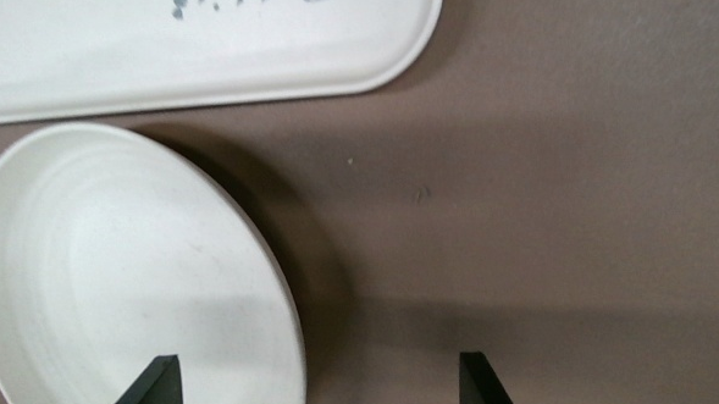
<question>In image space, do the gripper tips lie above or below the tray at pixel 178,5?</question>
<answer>The gripper tips appear below the tray at pixel 178,5 in the shot.</answer>
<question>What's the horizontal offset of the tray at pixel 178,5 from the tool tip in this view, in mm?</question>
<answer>Lining my fingers up with the tray at pixel 178,5 takes a sideways move of 61 mm to the left.</answer>
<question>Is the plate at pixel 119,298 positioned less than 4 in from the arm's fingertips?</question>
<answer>No</answer>
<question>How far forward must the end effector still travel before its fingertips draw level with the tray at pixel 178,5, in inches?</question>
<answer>The approach depth from the fingertips to the tray at pixel 178,5 is about 1.9 in.</answer>
